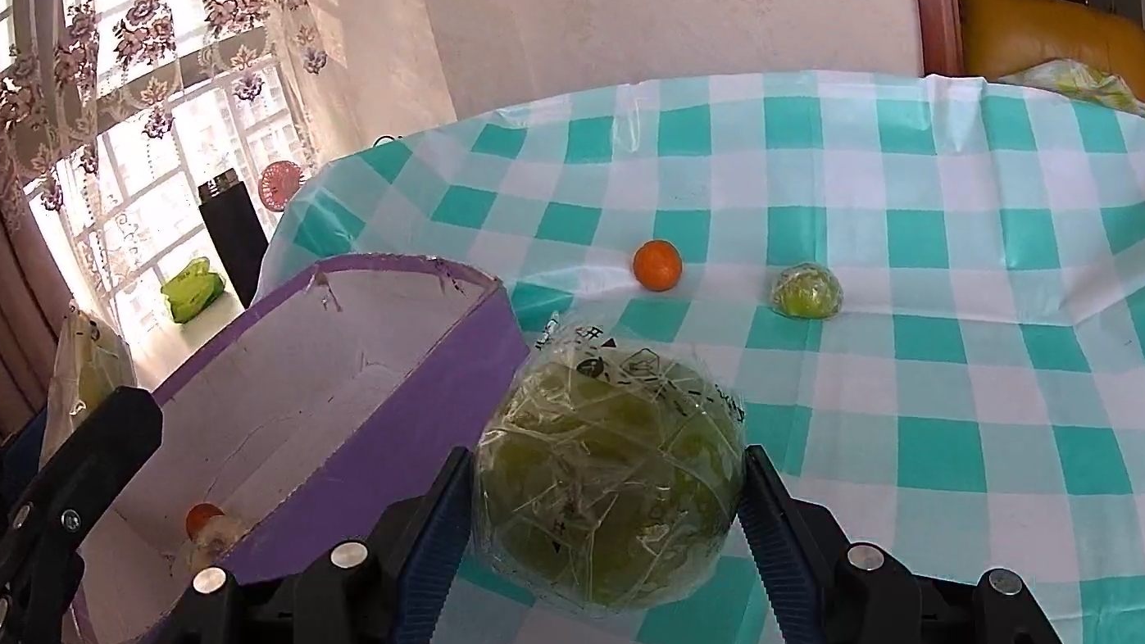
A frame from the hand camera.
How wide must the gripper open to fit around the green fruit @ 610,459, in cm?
I'd put it at 5.4 centimeters.
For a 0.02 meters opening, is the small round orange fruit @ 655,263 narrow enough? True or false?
False
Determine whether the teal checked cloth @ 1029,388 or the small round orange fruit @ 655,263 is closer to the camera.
I'd say the teal checked cloth.
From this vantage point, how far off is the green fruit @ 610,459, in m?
Its depth is about 0.088 meters.
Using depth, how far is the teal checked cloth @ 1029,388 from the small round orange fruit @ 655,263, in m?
It's about 0.323 meters.
